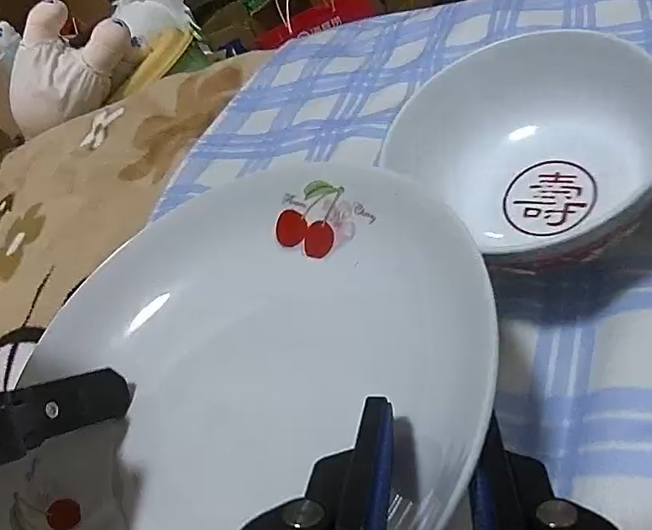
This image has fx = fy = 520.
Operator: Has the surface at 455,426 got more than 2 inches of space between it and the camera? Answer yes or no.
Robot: yes
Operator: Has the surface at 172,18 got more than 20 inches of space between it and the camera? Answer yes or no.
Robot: yes
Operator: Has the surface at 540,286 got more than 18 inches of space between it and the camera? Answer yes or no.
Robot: no
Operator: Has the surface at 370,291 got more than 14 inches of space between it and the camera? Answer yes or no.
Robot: no
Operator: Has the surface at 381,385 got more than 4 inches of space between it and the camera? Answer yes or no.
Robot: yes
